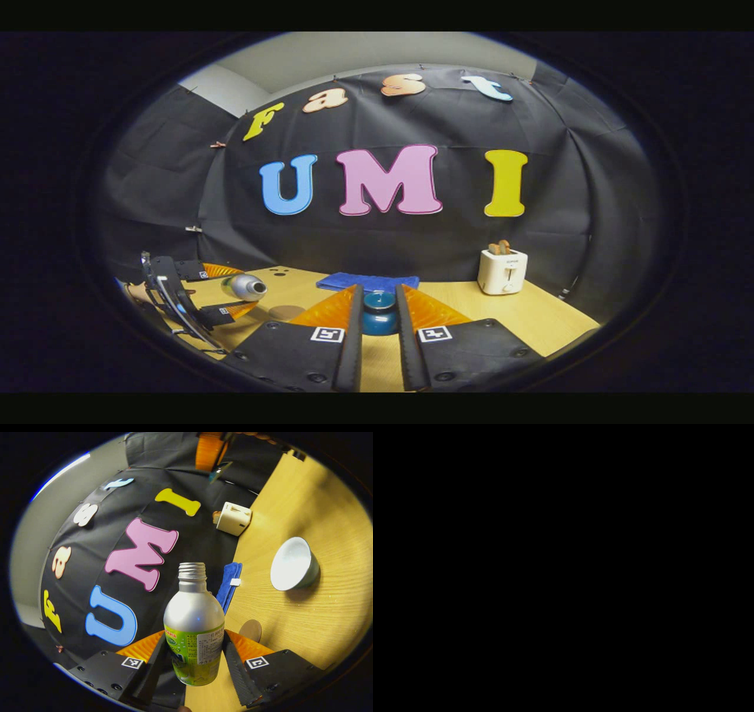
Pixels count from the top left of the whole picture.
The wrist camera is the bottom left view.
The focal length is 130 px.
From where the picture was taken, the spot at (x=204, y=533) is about 65.6cm away.
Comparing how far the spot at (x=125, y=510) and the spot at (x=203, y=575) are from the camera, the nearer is the spot at (x=203, y=575).
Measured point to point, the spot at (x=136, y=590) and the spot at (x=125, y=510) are 55.4cm apart.
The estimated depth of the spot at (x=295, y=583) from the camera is 10.3cm.
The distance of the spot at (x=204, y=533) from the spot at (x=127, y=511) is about 49.8cm.
